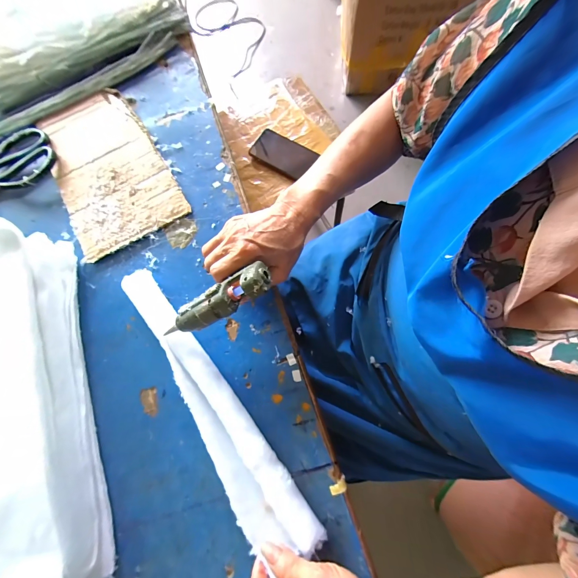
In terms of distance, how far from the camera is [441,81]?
0.780 ft

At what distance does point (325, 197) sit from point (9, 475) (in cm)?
38.9

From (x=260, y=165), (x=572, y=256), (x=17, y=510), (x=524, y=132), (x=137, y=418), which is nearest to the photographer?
(x=572, y=256)

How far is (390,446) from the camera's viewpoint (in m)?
0.347

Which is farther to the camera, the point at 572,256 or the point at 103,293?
the point at 103,293

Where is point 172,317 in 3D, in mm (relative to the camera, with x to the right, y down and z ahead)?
(-136, 33, 315)

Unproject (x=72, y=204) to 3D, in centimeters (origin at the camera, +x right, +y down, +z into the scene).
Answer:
(-29.9, -11.7, 37.0)

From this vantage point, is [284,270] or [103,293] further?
[103,293]

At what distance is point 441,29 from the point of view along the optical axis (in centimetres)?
24.1

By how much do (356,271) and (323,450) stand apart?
0.223m

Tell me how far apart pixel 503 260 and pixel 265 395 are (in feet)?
0.816

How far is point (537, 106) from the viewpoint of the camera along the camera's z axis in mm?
161

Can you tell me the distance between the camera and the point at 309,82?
1296mm

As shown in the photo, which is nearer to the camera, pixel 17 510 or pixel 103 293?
pixel 17 510

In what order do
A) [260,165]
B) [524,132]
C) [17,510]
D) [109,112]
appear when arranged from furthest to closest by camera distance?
[260,165]
[109,112]
[17,510]
[524,132]

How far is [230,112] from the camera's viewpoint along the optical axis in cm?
67.6

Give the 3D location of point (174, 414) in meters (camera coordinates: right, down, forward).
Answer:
(-0.128, 0.141, 0.302)

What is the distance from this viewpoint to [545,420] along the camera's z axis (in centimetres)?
16.0

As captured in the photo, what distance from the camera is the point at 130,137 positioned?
391 mm

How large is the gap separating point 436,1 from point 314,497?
1.263m

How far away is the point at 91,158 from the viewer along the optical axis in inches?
15.22

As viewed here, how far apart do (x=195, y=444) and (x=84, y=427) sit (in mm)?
120

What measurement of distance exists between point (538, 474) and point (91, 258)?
0.476 m
